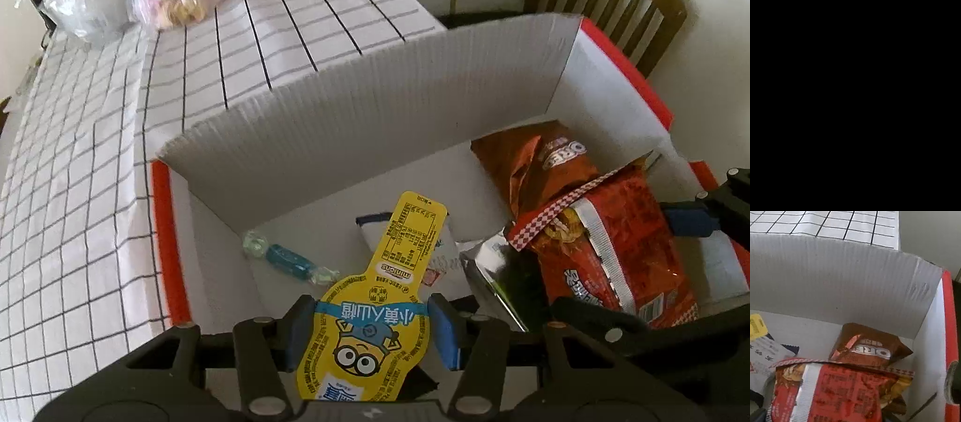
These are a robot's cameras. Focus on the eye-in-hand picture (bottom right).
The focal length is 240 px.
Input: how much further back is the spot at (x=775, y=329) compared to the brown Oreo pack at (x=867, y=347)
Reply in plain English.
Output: By about 6.8 cm.
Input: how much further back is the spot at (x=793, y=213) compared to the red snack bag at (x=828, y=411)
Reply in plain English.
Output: By about 34.1 cm.
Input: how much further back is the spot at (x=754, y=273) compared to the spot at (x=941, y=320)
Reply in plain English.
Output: By about 6.1 cm.
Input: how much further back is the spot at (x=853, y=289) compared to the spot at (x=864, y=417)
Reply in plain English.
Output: By about 11.9 cm.
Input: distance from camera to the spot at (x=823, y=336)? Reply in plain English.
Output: The camera is 26.5 cm from the spot at (x=823, y=336).
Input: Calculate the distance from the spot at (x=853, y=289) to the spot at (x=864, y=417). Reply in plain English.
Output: Just about 14.2 cm.
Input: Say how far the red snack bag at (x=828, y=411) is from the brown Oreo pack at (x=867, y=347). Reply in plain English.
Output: Around 8.8 cm.
